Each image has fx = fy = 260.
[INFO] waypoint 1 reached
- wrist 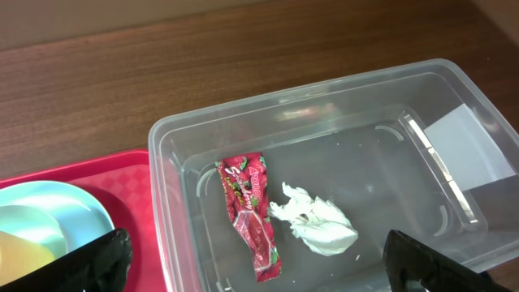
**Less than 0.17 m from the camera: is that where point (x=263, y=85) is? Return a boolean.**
False

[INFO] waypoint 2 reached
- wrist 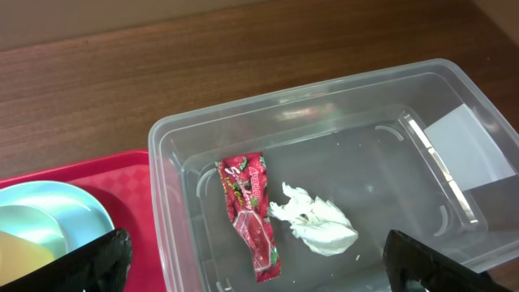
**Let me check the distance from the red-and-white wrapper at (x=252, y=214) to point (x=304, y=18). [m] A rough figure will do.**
0.34 m.

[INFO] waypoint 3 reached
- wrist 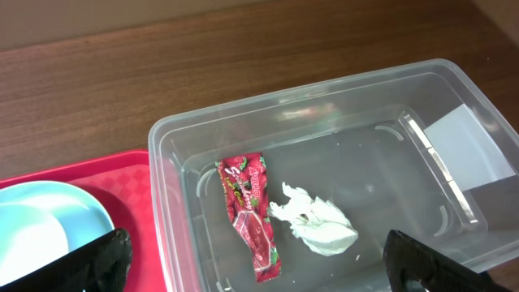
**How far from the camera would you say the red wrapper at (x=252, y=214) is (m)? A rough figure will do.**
0.28 m.

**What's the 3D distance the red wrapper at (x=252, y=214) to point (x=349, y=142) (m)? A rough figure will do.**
0.16 m.

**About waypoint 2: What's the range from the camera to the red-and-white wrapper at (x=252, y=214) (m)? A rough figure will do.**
0.28 m.

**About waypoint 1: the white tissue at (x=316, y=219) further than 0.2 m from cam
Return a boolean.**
True

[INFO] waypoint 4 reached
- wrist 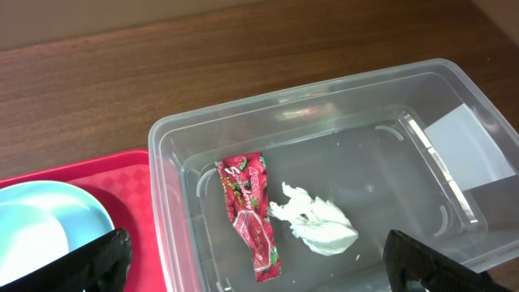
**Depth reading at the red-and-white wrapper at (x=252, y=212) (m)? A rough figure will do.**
0.28 m.

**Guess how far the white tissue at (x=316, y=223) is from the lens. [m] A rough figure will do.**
0.26 m.

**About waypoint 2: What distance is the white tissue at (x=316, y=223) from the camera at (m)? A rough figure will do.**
0.26 m.

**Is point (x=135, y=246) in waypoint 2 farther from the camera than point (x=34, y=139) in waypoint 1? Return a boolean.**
False

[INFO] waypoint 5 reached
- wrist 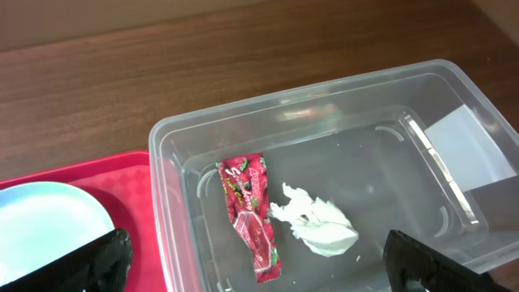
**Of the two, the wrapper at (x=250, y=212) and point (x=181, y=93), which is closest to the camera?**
The wrapper at (x=250, y=212).

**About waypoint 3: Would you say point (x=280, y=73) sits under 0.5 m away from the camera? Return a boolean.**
True

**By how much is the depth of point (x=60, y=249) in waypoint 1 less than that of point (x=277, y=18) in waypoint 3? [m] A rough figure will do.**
0.18 m.

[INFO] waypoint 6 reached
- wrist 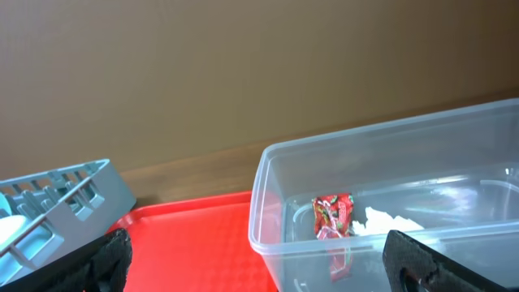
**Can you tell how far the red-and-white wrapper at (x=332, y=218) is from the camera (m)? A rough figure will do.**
0.34 m.

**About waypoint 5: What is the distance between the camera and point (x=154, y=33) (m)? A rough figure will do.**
0.41 m.

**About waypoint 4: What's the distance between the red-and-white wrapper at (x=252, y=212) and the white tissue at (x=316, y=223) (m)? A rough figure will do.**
0.07 m.

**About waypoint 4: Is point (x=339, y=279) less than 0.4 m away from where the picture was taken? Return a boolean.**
True

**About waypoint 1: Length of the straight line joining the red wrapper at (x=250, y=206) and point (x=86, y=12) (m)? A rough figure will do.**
0.37 m.

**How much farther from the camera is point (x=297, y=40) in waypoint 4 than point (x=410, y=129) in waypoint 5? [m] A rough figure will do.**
0.07 m.

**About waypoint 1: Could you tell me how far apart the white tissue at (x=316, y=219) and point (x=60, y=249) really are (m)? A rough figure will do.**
0.26 m.

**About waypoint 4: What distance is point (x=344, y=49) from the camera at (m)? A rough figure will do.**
0.42 m.

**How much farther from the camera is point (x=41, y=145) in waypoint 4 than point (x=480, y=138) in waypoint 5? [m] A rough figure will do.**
0.05 m.

